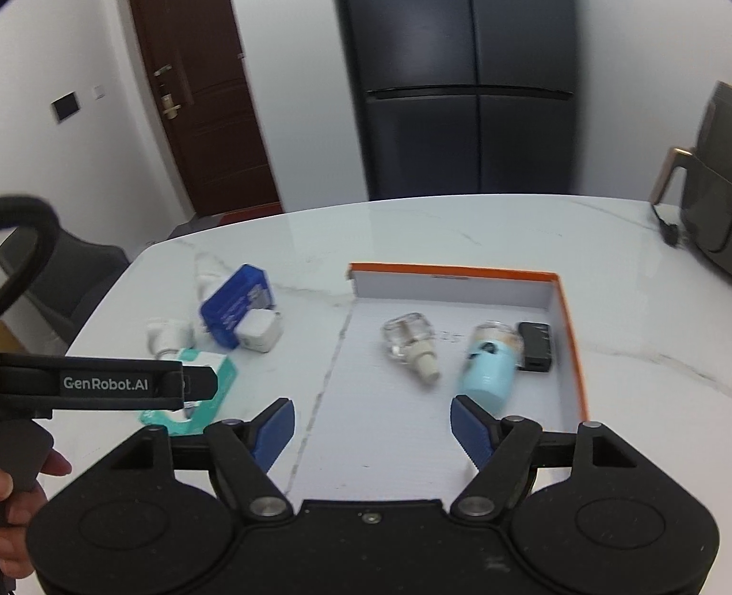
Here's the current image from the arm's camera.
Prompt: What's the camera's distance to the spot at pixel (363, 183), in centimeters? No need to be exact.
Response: 134

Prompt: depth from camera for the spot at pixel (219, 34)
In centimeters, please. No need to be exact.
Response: 158

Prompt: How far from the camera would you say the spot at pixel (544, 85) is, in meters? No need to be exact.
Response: 1.03

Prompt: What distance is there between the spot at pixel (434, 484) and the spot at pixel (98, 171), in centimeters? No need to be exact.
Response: 222

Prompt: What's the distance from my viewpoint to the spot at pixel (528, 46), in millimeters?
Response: 940

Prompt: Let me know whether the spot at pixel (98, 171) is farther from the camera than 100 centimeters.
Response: Yes.

